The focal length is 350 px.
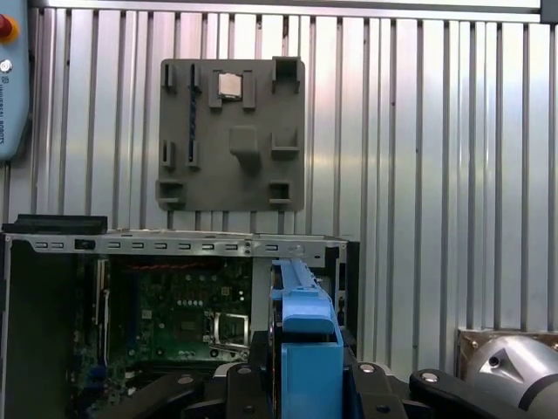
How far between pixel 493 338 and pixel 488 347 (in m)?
0.02

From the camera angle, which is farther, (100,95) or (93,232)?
(100,95)

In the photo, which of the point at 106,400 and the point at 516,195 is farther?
the point at 516,195

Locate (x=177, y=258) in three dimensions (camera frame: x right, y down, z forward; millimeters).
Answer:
(-96, 44, 333)

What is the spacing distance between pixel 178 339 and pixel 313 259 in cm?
25.9

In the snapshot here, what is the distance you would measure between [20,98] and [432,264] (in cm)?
61.9

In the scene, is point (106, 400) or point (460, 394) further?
point (106, 400)

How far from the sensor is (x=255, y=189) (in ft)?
1.62

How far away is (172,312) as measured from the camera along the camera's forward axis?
0.47 metres

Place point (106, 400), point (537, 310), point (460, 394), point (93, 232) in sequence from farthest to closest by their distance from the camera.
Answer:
point (537, 310) → point (106, 400) → point (93, 232) → point (460, 394)

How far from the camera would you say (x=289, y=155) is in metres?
0.48

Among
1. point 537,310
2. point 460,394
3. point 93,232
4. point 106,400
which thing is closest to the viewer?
point 460,394

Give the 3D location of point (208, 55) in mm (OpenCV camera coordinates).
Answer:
(-100, -232, 506)

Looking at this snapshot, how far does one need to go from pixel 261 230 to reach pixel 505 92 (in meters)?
0.41

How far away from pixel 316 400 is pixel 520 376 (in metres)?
0.44

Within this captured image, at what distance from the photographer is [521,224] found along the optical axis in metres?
0.50

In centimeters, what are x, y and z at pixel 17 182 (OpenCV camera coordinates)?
(-37.7, -4.4, 49.7)

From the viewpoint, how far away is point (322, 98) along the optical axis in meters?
0.51

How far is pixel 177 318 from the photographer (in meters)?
0.47

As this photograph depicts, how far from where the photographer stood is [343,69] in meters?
0.51

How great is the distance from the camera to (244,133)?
1.167 ft

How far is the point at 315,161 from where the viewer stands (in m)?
0.50

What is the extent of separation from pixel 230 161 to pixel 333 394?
0.41m
